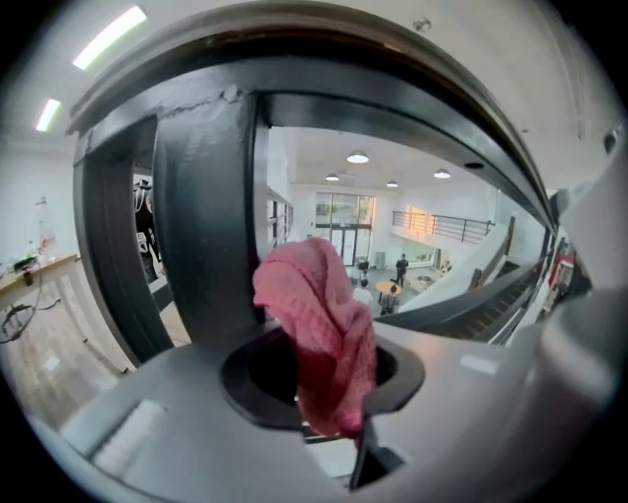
From the camera's viewpoint, the closer of the spot at (411,252) and the spot at (403,234) is the spot at (403,234).
From the camera's viewpoint, the closer of the spot at (432,204) and the spot at (358,264) is the spot at (432,204).
From the camera's viewpoint, the closer of the spot at (384,241) and the spot at (431,231) is the spot at (431,231).
The segment joining the spot at (384,277) and the spot at (384,241) has a length of 2.27 meters.
A straight line from the spot at (358,264) to the spot at (432,204) would be 5.17 meters long.
